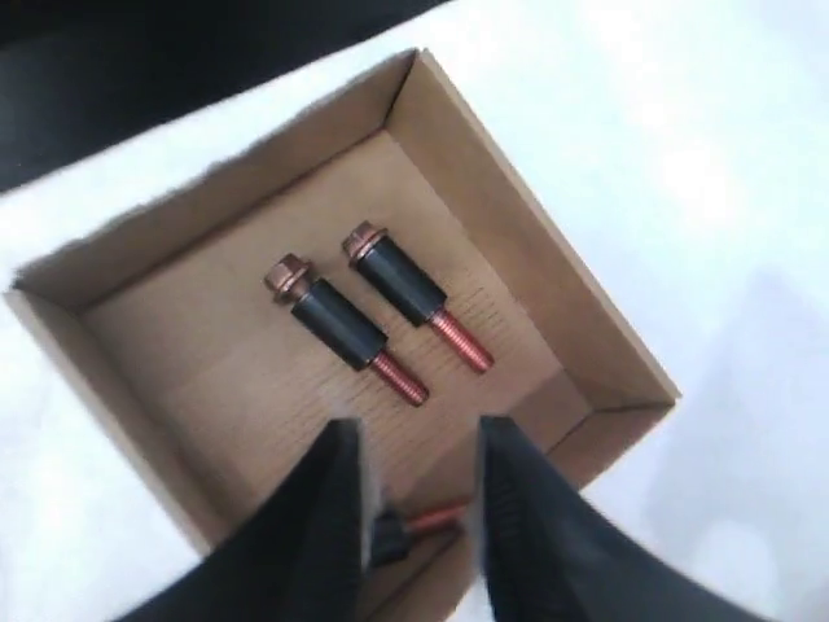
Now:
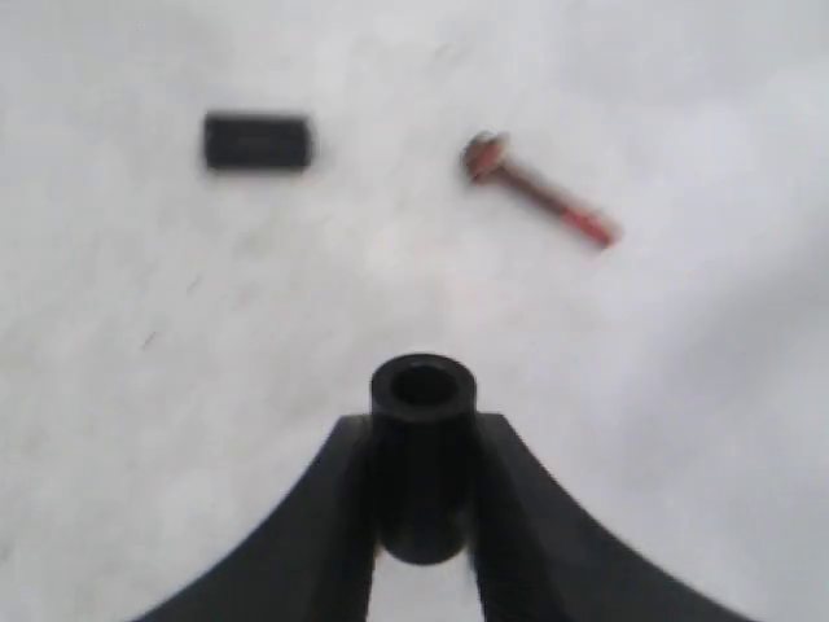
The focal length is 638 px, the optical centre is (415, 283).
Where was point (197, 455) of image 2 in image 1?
out of view
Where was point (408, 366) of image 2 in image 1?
moved
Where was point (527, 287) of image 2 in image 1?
out of view
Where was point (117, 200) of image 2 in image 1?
out of view
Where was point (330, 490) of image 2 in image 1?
on the gripper
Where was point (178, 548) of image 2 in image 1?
out of view
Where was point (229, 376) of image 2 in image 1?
out of view
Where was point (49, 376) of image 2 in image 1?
out of view
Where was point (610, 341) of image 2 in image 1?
out of view
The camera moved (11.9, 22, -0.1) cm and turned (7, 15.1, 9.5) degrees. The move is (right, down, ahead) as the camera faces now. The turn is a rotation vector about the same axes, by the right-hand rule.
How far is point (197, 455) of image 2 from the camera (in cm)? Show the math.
In image 1: out of view, so can't triangulate
Depth ≈ 22.6 cm
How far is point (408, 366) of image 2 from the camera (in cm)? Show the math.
In image 1: it moved, so can't triangulate
Depth ≈ 10.8 cm
